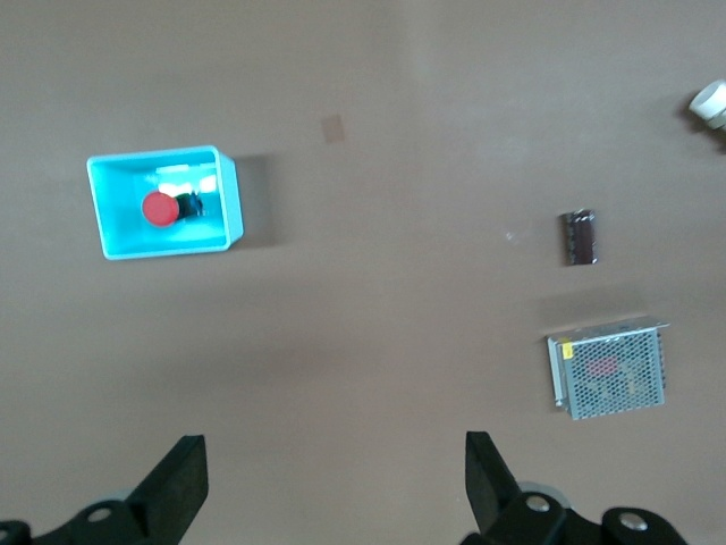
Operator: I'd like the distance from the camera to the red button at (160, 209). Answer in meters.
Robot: The camera is 0.466 meters from the red button at (160, 209).
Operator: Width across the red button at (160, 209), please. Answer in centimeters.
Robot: Around 4.0 centimeters across.
